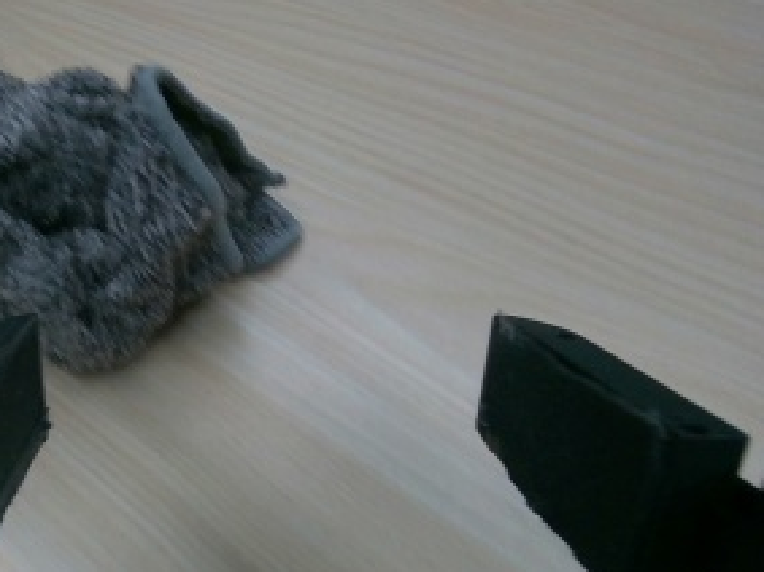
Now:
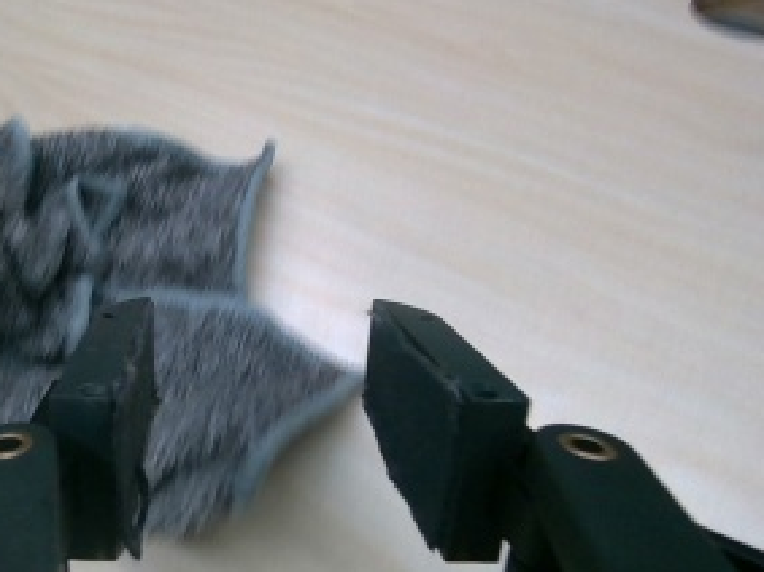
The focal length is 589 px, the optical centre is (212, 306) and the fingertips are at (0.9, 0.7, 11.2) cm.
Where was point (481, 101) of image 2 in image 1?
[472, 40]
